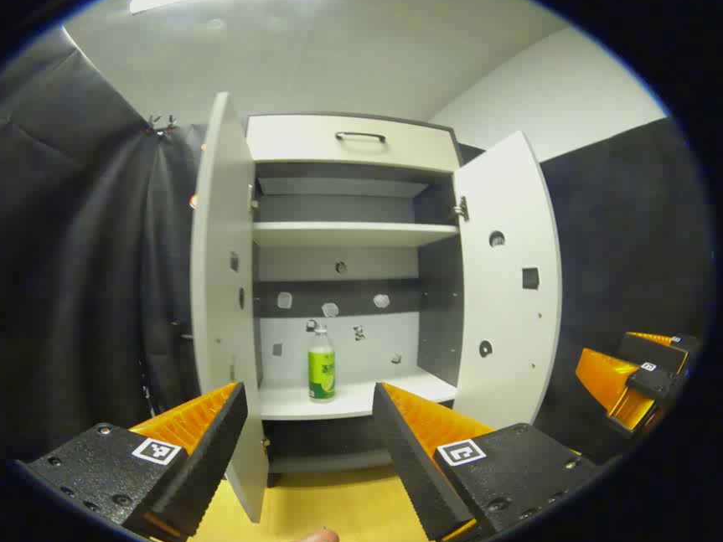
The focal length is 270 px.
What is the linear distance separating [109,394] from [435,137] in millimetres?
1171

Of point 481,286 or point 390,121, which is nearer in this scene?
point 481,286

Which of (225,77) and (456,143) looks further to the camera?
(225,77)

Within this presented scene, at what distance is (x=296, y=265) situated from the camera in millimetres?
730

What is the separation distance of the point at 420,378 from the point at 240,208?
2.161ft

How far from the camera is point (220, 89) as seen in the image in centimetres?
145.6

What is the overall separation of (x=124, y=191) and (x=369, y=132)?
2.478ft

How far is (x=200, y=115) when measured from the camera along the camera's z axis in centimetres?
170.9

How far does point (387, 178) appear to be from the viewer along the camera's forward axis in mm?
626

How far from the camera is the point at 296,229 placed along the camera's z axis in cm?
51.9

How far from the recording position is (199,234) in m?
0.22

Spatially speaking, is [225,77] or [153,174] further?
[225,77]

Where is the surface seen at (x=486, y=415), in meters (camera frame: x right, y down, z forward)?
(0.273, 0.328, 0.432)

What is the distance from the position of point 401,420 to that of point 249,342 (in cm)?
37.2

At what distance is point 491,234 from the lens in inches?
18.75

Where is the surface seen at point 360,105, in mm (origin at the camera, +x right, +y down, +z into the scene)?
(69, -1686, 2002)

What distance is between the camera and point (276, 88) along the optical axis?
1.62 meters
